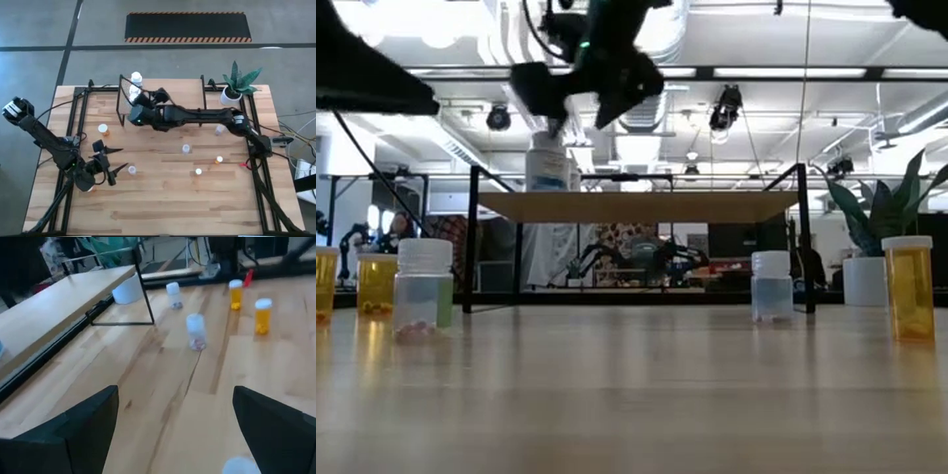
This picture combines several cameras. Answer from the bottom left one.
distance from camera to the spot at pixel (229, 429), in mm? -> 263
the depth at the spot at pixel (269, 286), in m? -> 0.545
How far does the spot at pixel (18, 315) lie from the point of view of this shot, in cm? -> 36.6
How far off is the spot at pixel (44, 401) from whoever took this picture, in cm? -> 39.0
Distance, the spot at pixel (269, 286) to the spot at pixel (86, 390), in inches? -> 19.9
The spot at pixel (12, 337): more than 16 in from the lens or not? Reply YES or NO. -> NO
